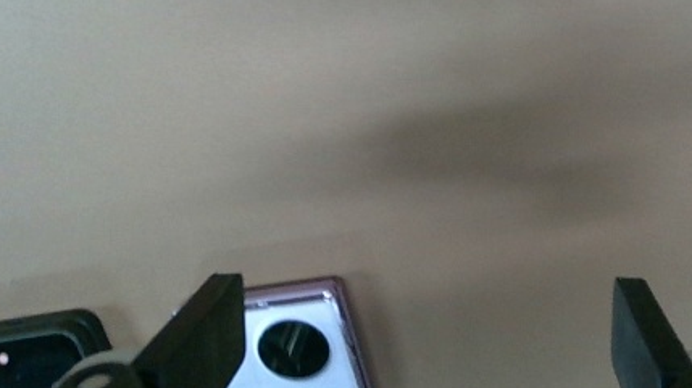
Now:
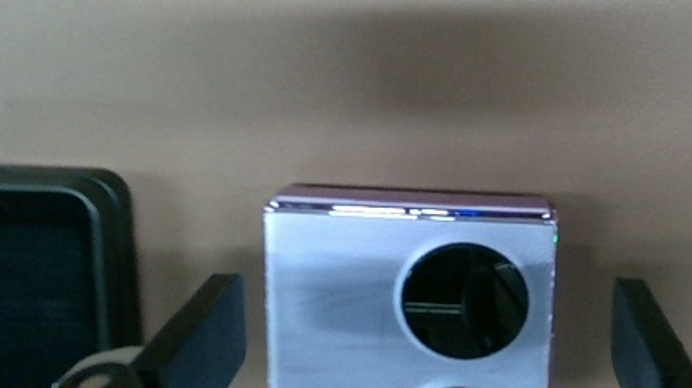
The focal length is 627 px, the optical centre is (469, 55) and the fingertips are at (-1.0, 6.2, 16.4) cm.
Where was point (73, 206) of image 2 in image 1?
[64, 343]
